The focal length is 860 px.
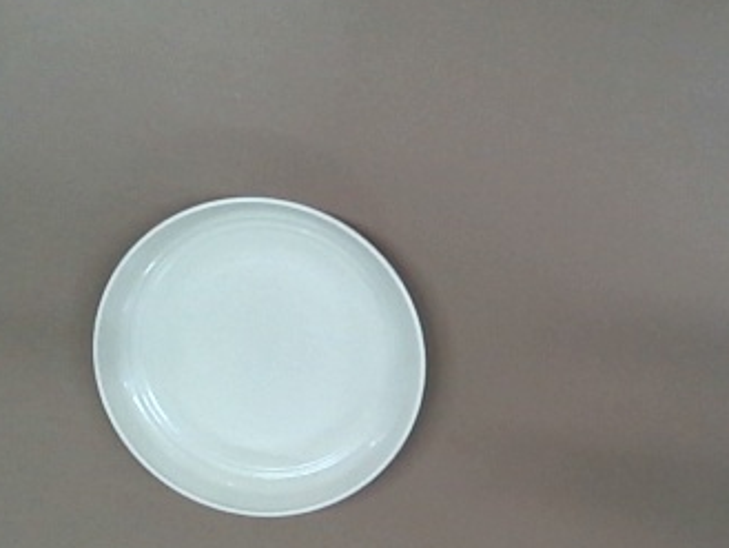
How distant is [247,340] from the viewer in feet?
1.75

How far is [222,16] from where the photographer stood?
1.654 feet

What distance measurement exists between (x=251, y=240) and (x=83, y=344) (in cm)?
13.0

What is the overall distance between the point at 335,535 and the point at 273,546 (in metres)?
0.04

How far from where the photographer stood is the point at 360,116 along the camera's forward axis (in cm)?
50.7

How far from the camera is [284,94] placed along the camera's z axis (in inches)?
20.02

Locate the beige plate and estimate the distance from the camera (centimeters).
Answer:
[260, 356], 53.5 centimeters

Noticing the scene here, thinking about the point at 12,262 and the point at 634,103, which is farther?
the point at 12,262

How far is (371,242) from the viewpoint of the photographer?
520 mm

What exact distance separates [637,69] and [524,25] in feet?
0.23

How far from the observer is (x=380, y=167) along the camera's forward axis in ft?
1.68

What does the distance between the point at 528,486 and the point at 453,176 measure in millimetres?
203

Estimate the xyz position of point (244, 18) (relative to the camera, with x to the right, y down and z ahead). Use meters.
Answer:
(-0.067, -0.144, 0.503)

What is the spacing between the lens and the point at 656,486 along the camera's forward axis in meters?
0.53

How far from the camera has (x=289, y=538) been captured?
1.840ft

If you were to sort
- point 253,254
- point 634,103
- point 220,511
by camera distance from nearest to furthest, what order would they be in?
1. point 634,103
2. point 253,254
3. point 220,511

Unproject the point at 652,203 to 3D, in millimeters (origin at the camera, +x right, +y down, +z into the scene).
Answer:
(171, -42, 499)
